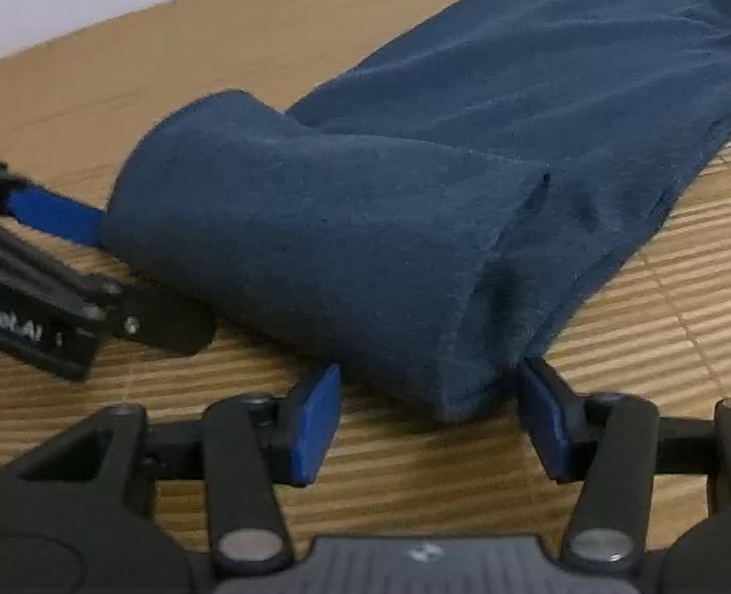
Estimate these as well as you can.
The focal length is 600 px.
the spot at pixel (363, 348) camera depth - 15 cm
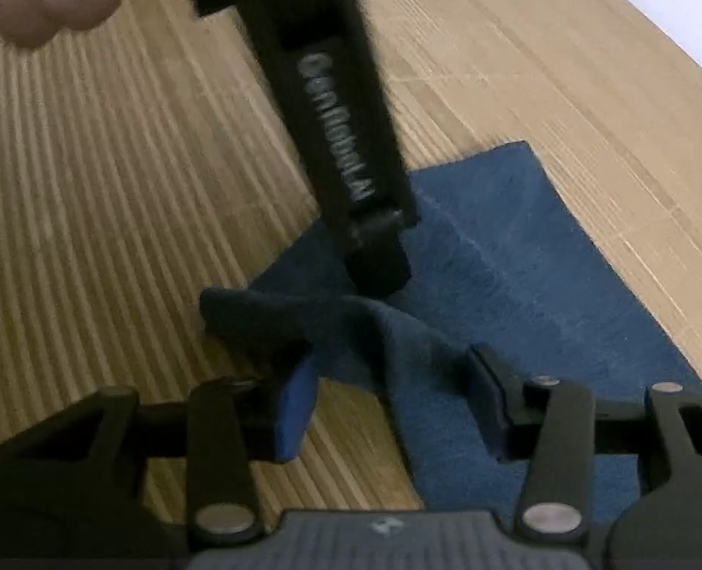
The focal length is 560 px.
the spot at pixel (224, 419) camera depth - 9 cm
